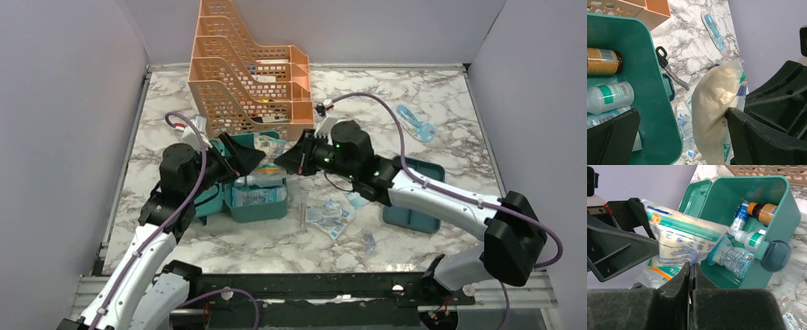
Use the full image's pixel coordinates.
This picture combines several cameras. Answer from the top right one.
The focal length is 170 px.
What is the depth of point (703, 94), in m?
0.139
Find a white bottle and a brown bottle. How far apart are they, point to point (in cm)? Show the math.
White bottle: pixel (598, 98), depth ≈ 25.6 cm
Brown bottle: pixel (594, 61), depth ≈ 26.2 cm
Difference across the image ≈ 5.9 cm
Depth difference = 26.2 - 25.6 = 0.6 cm
Distance = √(difference across the image² + depth difference²) = √(5.9² + 0.6²) = 5.9 cm
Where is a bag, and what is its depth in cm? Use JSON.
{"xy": [717, 113], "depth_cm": 13.6}
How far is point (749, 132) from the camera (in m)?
0.096
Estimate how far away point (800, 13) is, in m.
0.695
